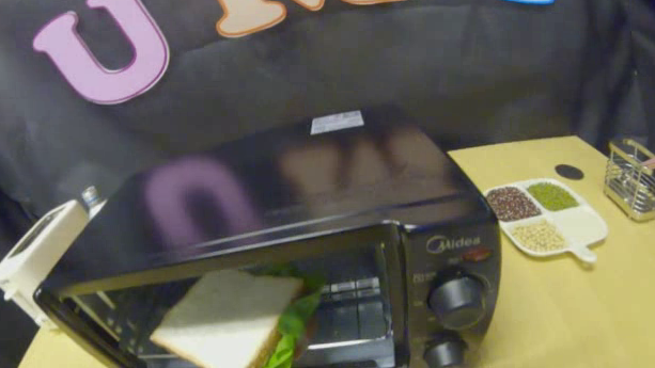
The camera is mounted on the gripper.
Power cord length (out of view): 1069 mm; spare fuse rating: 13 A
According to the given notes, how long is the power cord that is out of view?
The power cord is 1069 mm long.

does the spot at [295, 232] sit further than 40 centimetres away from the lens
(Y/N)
N

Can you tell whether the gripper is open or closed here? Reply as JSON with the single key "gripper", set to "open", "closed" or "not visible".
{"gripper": "not visible"}

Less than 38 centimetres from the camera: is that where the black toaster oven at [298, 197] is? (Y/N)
Y

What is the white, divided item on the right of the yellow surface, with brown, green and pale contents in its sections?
A divided dish

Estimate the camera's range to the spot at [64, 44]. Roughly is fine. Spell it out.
Fifty-two centimetres

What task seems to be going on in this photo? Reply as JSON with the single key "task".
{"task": "moving a sandwich into or out of a toaster oven"}

